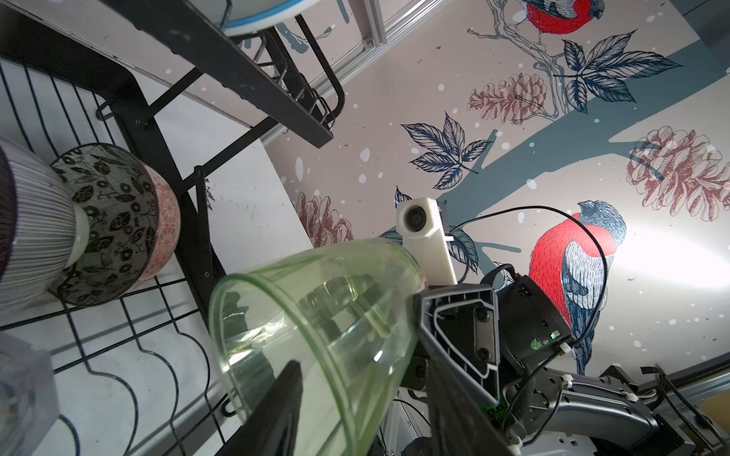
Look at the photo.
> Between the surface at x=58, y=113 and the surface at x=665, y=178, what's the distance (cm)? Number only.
99.3
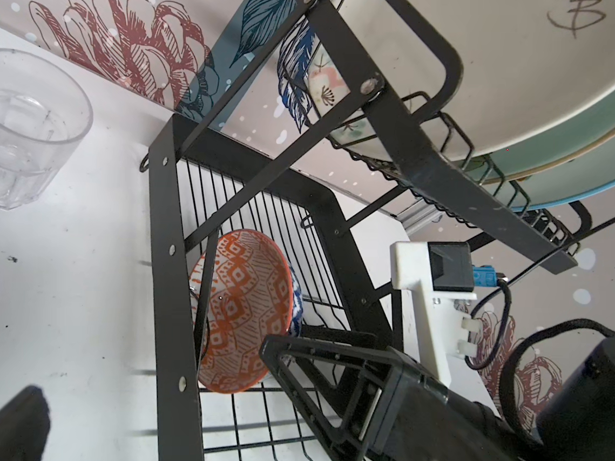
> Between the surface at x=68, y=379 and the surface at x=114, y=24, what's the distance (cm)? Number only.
38.3
